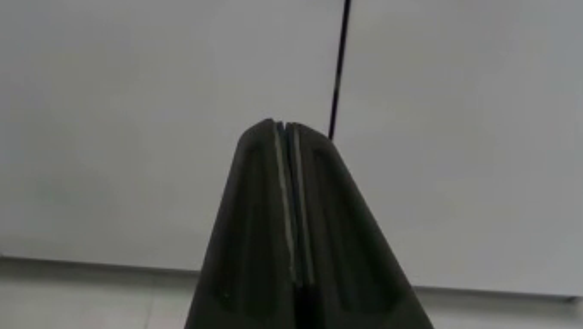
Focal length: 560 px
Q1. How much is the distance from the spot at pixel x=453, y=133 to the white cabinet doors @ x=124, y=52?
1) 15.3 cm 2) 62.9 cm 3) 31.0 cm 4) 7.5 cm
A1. 3) 31.0 cm

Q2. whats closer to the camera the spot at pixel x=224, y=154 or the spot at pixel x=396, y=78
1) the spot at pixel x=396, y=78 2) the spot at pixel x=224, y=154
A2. 1) the spot at pixel x=396, y=78

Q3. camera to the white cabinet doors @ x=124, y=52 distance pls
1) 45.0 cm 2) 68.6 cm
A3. 1) 45.0 cm

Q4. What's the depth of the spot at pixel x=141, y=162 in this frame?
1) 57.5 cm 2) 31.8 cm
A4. 1) 57.5 cm

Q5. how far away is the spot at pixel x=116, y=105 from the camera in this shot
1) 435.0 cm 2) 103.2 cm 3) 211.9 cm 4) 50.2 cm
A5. 4) 50.2 cm

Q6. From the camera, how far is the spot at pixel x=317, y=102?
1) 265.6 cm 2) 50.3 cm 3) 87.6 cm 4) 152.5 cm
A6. 2) 50.3 cm

